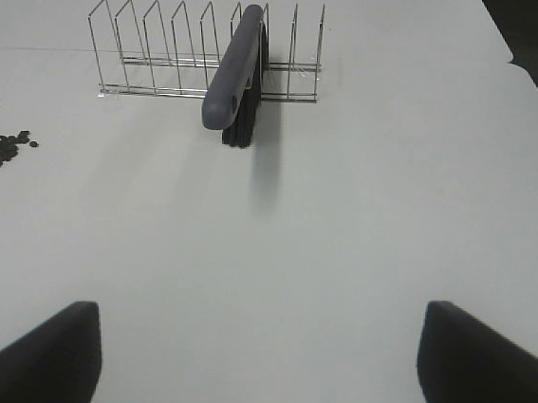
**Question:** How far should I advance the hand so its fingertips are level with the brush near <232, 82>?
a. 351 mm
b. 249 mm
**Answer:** a

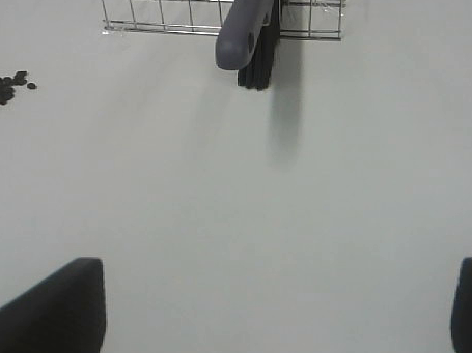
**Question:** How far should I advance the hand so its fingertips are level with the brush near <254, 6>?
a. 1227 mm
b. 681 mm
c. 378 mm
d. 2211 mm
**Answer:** c

